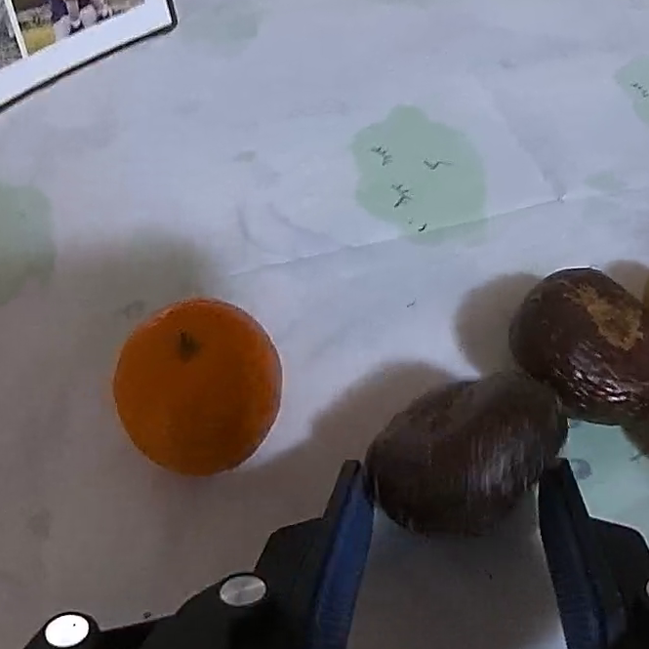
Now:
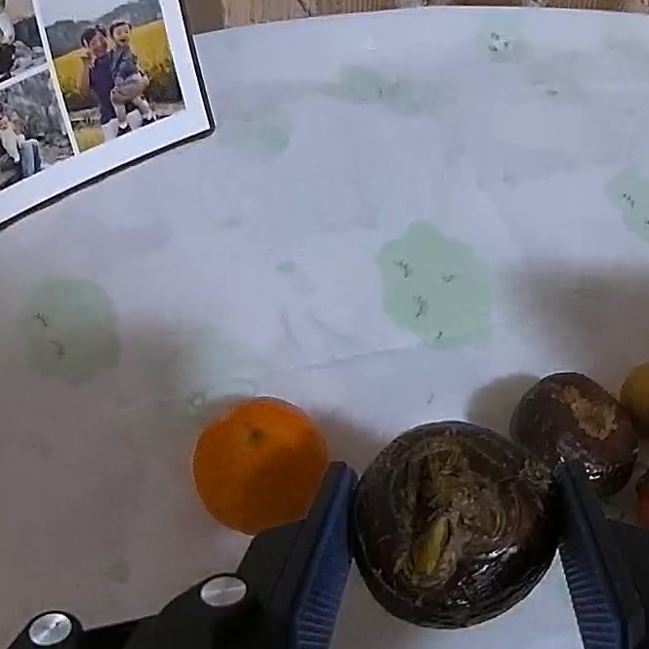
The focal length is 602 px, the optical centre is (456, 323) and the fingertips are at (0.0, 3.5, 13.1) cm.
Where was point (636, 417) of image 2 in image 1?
out of view
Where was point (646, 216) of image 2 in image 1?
out of view
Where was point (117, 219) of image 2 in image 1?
[65, 119]
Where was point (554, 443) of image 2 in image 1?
[568, 354]
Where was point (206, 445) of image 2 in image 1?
[129, 360]
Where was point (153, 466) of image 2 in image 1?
[78, 391]
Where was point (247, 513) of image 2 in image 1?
[176, 441]
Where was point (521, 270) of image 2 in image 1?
[520, 158]
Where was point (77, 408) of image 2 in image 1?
[5, 330]
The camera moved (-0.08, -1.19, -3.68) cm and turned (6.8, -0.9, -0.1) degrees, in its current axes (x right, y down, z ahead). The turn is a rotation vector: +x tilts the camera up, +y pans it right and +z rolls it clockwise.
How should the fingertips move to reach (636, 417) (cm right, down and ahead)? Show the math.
Match in image 1: out of view, so can't triangulate
Depth by eye ≈ 18.8 cm
Right of the camera ≈ 5.9 cm
Down from the camera ≈ 3.0 cm
Offset = (right, down, depth) − fingertips = (5.9, 3.0, 18.8) − (0.0, 3.5, 13.1) = (5.9, -0.5, 5.7) cm
Between the fingers? no
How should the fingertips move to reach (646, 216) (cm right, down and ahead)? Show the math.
Match in image 1: out of view, so can't triangulate
Depth by eye ≈ 28.4 cm
Right of the camera ≈ 9.4 cm
Down from the camera ≈ -5.3 cm
Offset = (right, down, depth) − fingertips = (9.4, -5.3, 28.4) − (0.0, 3.5, 13.1) = (9.4, -8.8, 15.3) cm
Between the fingers? no
